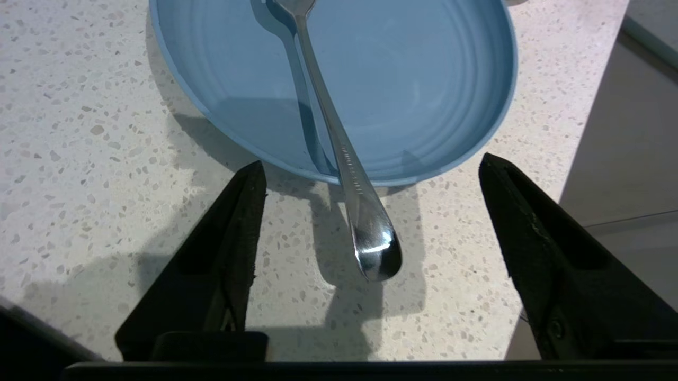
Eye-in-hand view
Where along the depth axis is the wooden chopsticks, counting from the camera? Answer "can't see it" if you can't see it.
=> can't see it
Please tell me the depth of the silver utensil as seen from the camera. Answer "can't see it" if you can't see it.
=> about 165mm
Work out how far the light-blue plate at [424, 79] is from pixel [468, 35]. Answer "can't see it" if you can't see it.
=> about 48mm
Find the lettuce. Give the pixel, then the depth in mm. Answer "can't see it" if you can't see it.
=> can't see it
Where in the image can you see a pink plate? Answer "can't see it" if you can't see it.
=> can't see it
